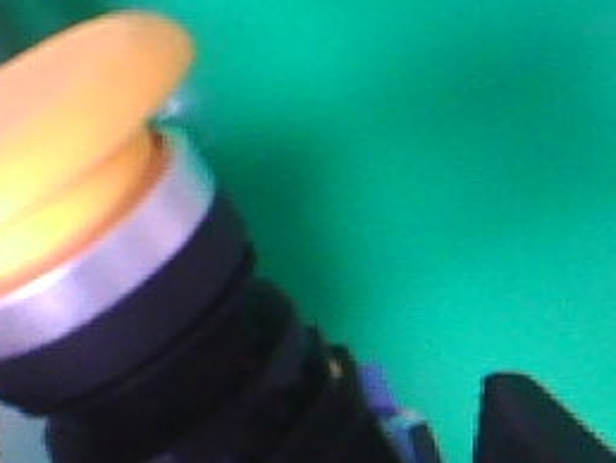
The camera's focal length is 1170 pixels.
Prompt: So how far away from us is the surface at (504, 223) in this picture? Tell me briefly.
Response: 25.6 centimeters, roughly.

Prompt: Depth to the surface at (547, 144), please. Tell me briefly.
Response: 25.4 centimeters or so.

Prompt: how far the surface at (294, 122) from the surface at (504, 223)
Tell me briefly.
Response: Estimated: 5.0 centimeters.

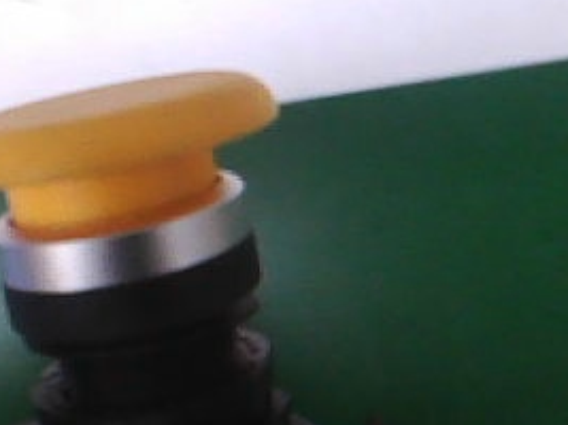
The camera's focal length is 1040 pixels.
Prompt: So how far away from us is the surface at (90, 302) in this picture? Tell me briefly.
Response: 11.2 centimeters, roughly.

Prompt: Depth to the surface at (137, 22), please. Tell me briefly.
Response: 29.8 centimeters or so.

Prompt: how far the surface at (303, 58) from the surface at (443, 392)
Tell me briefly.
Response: Estimated: 11.1 centimeters.

